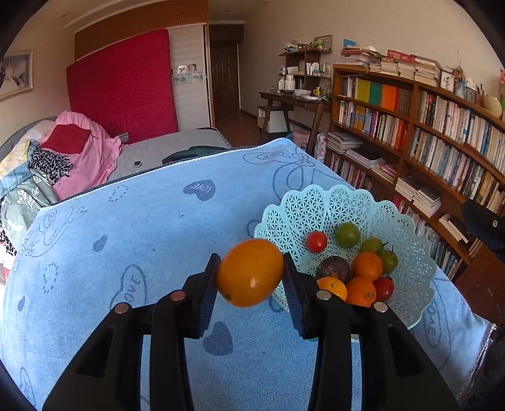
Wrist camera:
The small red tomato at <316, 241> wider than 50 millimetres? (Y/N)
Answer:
N
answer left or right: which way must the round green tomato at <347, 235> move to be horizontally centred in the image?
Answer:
left
